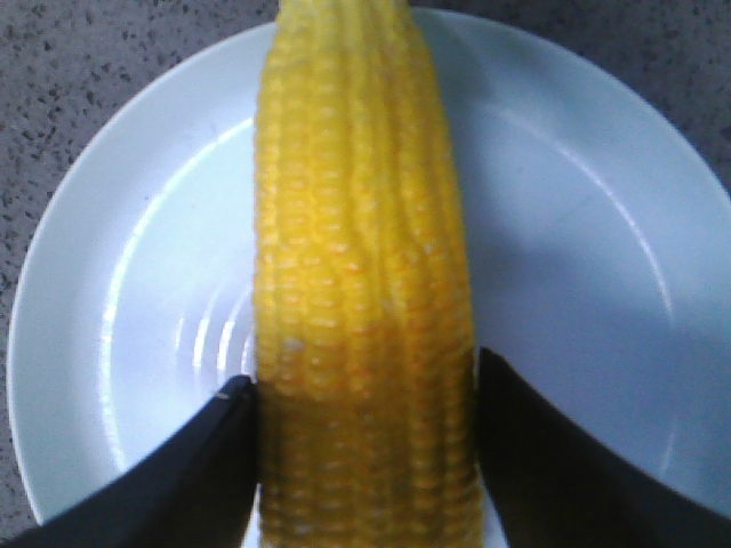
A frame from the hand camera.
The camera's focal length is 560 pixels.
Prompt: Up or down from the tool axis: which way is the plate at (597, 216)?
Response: up

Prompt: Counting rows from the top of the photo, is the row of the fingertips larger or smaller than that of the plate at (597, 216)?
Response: larger

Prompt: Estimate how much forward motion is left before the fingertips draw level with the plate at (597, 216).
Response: 0.030 m

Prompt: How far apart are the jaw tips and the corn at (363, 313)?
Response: 0.027 m

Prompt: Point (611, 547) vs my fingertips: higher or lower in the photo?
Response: lower

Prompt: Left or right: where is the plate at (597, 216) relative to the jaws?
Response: right

